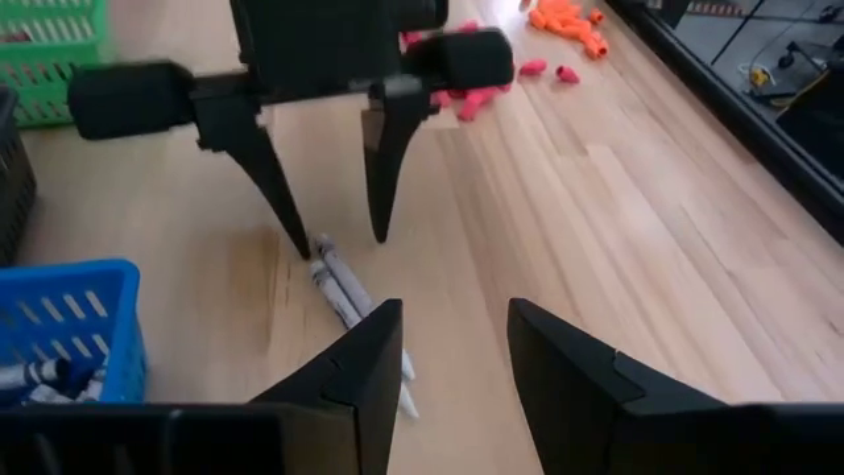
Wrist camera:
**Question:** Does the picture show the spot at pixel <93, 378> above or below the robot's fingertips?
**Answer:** below

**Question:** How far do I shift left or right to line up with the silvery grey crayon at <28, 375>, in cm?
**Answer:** left by 16.0 centimeters

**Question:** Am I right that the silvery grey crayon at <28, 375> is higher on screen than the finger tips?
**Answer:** no

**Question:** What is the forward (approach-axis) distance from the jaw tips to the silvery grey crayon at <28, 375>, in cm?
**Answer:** 3.7 centimeters

